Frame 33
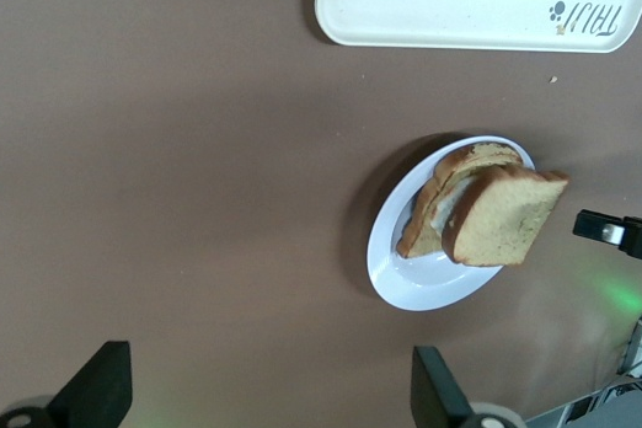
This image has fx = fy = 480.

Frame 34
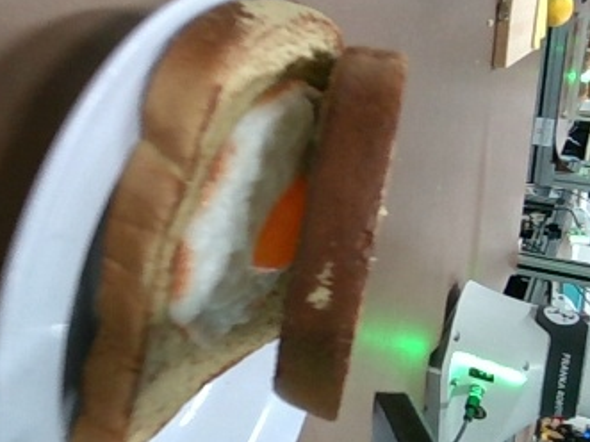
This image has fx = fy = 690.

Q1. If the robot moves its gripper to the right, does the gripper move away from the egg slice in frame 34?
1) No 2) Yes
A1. 1

